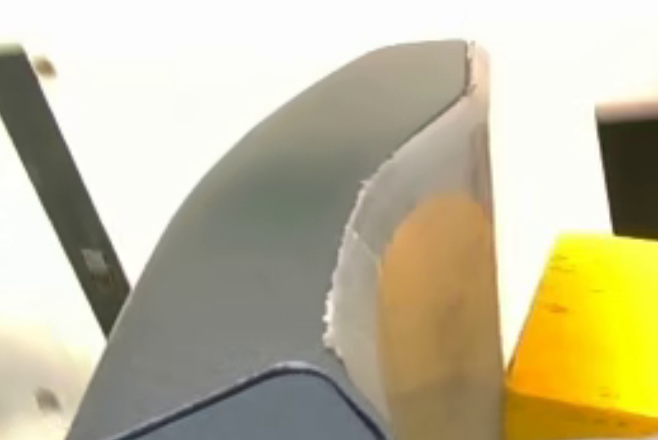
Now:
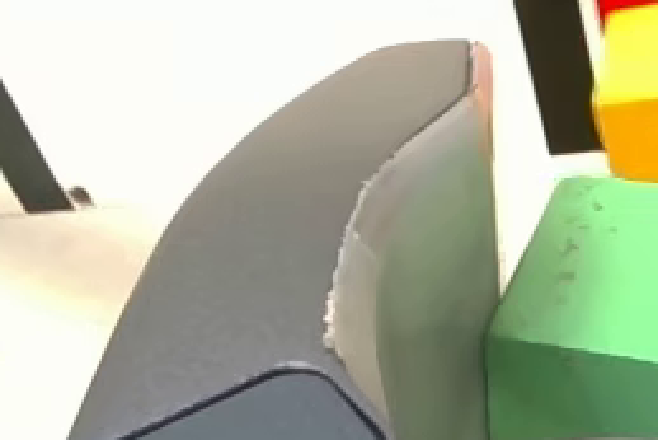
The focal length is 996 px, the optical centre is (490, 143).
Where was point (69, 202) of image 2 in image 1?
hidden
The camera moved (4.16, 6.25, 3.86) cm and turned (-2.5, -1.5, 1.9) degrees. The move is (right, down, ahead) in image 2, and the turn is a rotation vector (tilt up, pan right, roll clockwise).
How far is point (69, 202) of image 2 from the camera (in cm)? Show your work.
Match in image 1: hidden, so can't triangulate
Estimated depth ~ 33.9 cm
